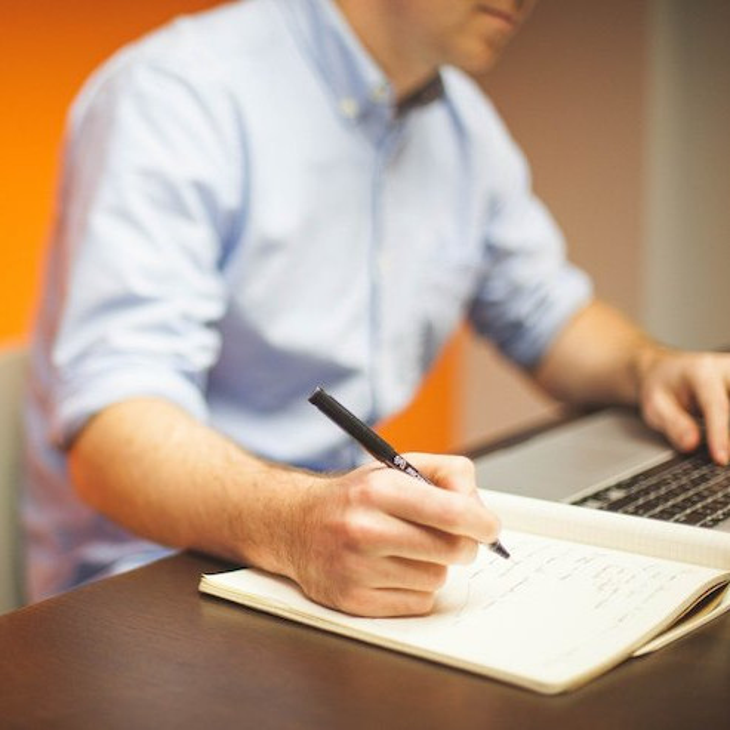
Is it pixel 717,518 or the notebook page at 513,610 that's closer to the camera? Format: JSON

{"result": "notebook page at 513,610"}

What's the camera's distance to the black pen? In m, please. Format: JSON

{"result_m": 0.907}

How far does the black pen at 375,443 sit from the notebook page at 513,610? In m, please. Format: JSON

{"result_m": 0.108}

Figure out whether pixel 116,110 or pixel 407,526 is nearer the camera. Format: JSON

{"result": "pixel 407,526"}

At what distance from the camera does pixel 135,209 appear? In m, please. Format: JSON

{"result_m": 1.228}

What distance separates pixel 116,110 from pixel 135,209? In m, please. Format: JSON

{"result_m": 0.094}

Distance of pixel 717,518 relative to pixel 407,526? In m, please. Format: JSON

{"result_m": 0.247}

